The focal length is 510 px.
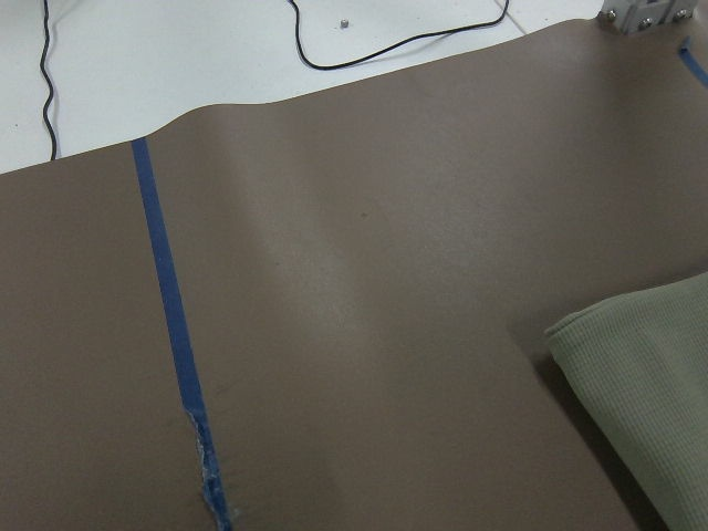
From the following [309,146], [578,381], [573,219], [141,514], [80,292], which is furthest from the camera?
[309,146]

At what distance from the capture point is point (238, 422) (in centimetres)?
25.0

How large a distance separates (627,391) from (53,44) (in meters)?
0.659

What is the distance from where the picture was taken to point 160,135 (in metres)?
0.354

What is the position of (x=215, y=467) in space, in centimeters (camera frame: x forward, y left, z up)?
(24.0, 6.5, -9.3)

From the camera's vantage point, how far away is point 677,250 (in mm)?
297

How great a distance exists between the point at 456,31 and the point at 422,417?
48.4cm

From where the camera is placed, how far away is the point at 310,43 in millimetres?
575

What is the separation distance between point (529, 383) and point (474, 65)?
0.807 ft

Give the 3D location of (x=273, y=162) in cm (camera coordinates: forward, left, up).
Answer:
(33.9, 5.3, 7.0)

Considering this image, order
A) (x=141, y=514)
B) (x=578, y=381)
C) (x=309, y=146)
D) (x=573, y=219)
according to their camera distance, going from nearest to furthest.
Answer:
(x=141, y=514) → (x=578, y=381) → (x=573, y=219) → (x=309, y=146)

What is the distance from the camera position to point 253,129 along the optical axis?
356 millimetres

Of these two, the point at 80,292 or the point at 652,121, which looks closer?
the point at 80,292

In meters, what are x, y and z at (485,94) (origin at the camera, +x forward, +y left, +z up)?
(0.370, -0.094, 0.125)

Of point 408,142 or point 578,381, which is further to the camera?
point 408,142

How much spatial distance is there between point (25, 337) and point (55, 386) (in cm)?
3.6

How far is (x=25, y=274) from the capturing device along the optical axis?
29.6 cm

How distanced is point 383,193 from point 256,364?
13.3 centimetres

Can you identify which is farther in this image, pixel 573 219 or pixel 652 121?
pixel 652 121

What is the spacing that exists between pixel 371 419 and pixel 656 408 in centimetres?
13.7

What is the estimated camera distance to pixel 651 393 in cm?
25.1

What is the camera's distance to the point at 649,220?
308 millimetres

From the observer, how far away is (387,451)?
0.242 metres
